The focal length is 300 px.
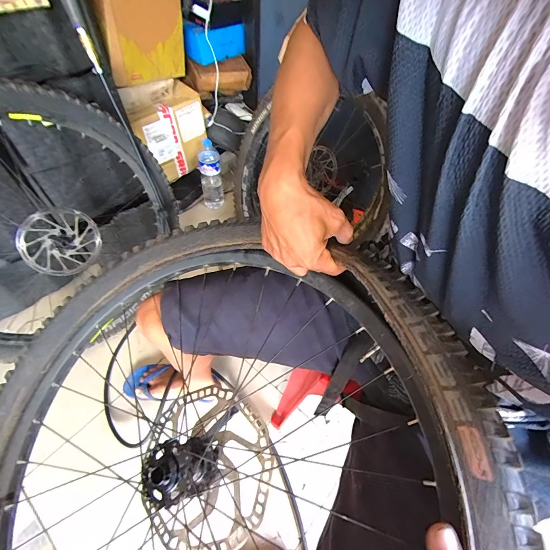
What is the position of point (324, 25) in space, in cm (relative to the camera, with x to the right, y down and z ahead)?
(5.0, -25.6, 30.4)

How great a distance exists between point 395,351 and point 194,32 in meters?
1.213

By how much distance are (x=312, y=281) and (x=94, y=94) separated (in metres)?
0.858

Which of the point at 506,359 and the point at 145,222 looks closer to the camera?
the point at 506,359

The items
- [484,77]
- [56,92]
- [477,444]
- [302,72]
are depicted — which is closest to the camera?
[484,77]

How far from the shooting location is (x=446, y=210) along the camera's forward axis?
0.240 m

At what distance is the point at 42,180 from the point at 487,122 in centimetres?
103.4

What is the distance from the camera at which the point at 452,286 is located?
0.267 metres

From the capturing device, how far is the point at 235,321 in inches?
17.95

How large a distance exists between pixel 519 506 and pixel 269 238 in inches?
12.65

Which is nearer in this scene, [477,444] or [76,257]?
[477,444]

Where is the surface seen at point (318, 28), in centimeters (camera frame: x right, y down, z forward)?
(4.6, -26.2, 31.5)

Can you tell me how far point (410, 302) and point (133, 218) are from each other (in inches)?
39.76

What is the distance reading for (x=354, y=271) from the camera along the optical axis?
1.090 ft

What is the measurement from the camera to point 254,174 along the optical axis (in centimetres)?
119.1

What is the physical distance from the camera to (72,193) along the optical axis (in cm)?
91.3

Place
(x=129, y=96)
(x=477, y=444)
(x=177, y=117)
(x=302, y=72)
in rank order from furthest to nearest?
1. (x=177, y=117)
2. (x=129, y=96)
3. (x=302, y=72)
4. (x=477, y=444)

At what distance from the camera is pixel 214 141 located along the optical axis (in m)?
1.268

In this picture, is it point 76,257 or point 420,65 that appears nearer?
point 420,65

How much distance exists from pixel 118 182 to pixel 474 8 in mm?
1057

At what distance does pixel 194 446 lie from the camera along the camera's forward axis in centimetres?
39.6

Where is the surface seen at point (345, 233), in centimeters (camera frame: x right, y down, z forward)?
(8.4, -5.0, 35.2)

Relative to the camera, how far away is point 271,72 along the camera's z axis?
1160 mm
